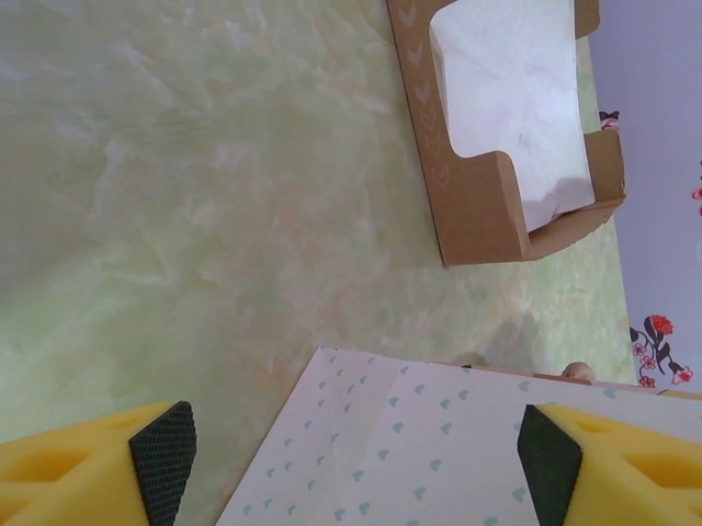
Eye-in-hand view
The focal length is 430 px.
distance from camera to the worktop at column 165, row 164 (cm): 15.6
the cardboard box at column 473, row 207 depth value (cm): 24.7
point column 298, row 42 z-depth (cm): 20.3
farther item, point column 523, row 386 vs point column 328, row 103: point column 328, row 103
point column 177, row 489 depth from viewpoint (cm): 9.3
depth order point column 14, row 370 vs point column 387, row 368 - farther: point column 387, row 368
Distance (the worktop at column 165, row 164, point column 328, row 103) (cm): 9.2
